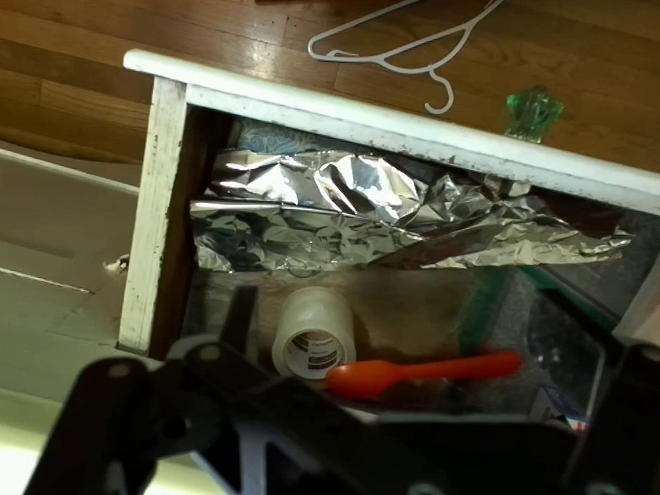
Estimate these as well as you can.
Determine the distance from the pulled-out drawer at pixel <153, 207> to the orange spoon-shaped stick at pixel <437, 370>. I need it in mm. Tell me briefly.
Roughly 236 millimeters in a straight line.
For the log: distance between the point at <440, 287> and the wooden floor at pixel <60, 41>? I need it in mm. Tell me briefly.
That's roughly 1013 millimeters.
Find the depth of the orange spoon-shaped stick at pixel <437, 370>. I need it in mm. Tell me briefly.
Estimated at 384 millimeters.
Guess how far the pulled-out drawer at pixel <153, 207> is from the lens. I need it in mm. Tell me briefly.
It's roughly 293 millimeters from the lens.
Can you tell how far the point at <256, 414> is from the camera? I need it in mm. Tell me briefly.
Depth: 89 millimeters.
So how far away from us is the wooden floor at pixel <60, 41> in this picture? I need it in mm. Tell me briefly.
1016 millimeters or so.
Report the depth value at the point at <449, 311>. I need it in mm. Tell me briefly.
I'd estimate 387 millimeters.
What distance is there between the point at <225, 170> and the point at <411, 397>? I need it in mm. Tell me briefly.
Around 221 millimeters, point to point.
